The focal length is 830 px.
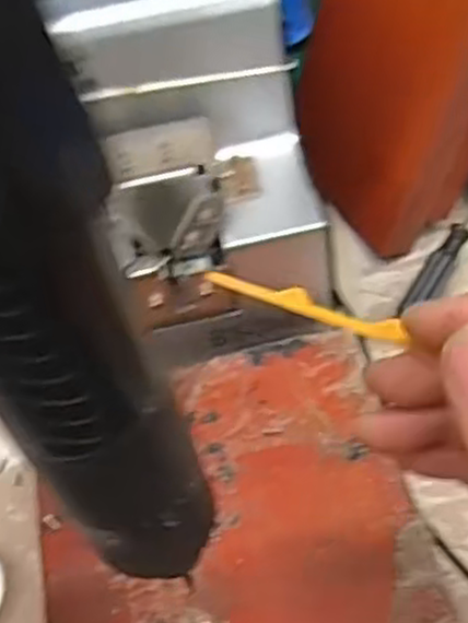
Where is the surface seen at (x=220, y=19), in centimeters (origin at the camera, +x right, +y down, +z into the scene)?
(-0.5, -10.5, 30.9)

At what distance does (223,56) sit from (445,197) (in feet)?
0.445

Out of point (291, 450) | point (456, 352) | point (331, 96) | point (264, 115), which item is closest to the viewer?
point (456, 352)

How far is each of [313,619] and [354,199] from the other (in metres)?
0.219

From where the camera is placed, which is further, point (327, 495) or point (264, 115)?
point (264, 115)

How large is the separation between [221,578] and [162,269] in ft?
0.380

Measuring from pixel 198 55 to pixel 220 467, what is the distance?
15.2 centimetres

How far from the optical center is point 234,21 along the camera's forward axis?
1.018ft

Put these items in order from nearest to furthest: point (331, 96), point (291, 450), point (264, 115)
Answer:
1. point (291, 450)
2. point (264, 115)
3. point (331, 96)

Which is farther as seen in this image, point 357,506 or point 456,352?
point 357,506

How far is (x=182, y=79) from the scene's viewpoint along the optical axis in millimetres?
321

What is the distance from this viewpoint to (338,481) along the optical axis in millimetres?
283

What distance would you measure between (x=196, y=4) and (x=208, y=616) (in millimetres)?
212

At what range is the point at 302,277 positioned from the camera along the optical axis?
0.319m

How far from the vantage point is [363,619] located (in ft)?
0.825

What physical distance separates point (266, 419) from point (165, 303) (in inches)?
2.31

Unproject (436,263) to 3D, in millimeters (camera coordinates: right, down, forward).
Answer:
(93, -22, 374)

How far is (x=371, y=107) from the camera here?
15.42 inches

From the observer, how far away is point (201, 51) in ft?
1.036

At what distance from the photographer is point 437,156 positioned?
368 mm

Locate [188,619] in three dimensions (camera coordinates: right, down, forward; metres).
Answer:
(-0.015, 0.099, 0.260)

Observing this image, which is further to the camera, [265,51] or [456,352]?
[265,51]

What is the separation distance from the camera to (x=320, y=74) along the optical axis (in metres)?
0.421
